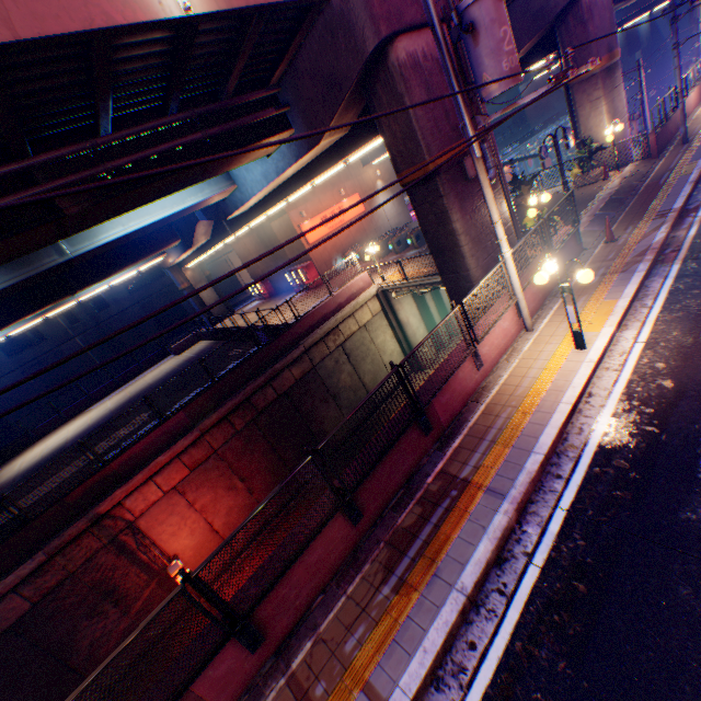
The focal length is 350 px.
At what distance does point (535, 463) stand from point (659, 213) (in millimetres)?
11482

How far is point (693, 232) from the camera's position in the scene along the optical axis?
409 inches

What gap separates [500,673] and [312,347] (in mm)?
14772

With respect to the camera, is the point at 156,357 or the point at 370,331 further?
the point at 156,357

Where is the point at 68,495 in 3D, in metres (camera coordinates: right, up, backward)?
(-9.96, -5.12, -12.38)

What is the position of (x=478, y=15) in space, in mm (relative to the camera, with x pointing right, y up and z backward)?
(2234, 5859, -6137)

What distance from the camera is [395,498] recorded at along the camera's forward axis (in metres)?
6.90

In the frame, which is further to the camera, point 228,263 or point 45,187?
point 228,263

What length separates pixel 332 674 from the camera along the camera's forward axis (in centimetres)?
491

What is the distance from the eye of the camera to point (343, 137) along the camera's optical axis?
40.0ft

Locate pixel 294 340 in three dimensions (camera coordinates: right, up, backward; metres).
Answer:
(-2.82, 0.52, -17.55)

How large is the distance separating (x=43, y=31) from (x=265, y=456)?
49.3 ft

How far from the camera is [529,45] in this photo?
17422mm

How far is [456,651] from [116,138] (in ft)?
39.5

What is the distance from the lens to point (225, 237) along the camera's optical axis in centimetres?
2323

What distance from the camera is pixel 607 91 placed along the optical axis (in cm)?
1702

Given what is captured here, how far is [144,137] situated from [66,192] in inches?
337

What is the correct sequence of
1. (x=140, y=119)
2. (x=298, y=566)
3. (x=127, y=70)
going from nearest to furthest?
(x=298, y=566) < (x=127, y=70) < (x=140, y=119)

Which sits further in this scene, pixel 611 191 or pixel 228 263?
pixel 228 263

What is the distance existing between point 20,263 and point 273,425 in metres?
11.0

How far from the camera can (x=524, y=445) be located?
21.7ft

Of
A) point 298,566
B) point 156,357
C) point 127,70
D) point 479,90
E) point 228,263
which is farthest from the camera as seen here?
point 228,263

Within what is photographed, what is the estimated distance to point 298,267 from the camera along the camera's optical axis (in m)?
27.6
